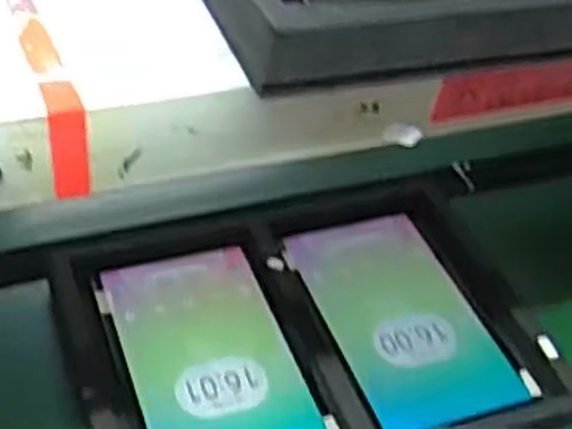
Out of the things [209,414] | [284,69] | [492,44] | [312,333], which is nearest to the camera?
[284,69]

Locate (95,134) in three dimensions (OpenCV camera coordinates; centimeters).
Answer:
(-7.8, -3.3, 34.8)

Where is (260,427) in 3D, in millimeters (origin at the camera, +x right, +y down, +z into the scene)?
(-24, 177, 762)

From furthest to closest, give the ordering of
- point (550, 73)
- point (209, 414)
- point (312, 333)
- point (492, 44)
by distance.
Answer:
point (312, 333) > point (209, 414) > point (550, 73) > point (492, 44)

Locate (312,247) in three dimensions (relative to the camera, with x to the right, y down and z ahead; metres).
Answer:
(0.025, 0.032, 0.928)

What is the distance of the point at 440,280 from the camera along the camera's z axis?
3.002 feet

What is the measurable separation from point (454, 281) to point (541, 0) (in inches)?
22.18

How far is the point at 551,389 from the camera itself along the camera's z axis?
2.745 ft

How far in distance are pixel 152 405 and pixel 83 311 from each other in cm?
12.1

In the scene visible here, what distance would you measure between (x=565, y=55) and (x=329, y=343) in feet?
1.525

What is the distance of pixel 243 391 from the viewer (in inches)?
30.73

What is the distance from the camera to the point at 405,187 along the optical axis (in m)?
0.989

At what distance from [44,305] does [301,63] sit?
573mm

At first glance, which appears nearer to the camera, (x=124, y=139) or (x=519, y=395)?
(x=124, y=139)

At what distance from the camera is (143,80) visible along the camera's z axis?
35.7 centimetres

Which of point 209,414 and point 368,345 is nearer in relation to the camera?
point 209,414

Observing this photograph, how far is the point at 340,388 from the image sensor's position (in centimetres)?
79.8

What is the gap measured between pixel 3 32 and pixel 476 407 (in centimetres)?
58.1

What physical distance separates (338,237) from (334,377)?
0.184 meters

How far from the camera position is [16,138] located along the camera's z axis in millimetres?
334

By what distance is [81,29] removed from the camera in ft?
1.253

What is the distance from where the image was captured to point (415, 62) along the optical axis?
0.382 meters

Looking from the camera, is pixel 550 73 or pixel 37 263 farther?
pixel 37 263
